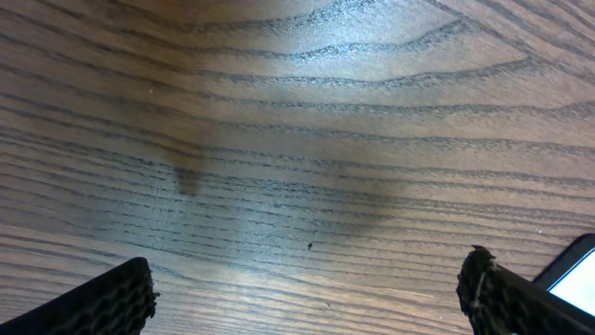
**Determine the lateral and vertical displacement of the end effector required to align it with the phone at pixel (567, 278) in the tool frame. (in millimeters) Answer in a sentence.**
Aligning the claw with the phone at pixel (567, 278) in the end effector's frame takes 145 millimeters right and 52 millimeters down.

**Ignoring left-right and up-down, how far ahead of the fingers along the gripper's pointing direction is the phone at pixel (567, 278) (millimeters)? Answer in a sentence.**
Along the tool axis, the phone at pixel (567, 278) sits beyond the tool tip by 48 millimeters.

